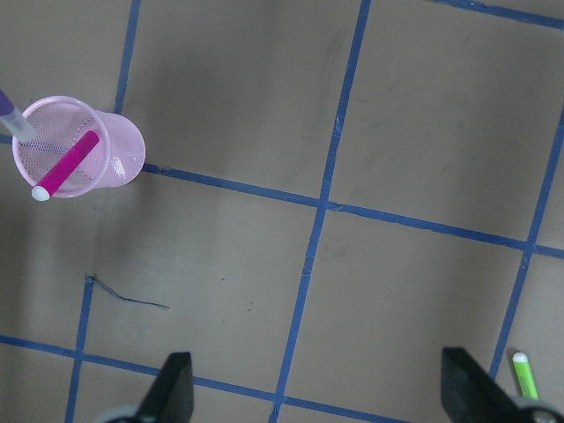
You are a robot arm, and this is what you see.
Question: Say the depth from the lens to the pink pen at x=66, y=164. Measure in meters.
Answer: ~0.365 meters

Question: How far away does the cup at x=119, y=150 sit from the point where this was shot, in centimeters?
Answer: ~38.2 centimeters

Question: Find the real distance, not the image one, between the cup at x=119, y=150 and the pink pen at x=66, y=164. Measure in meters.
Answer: ~0.046 meters

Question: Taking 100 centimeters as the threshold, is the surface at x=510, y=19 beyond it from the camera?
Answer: No

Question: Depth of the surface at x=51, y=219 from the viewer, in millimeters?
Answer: ~472 millimeters

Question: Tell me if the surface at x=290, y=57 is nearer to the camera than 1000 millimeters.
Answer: Yes

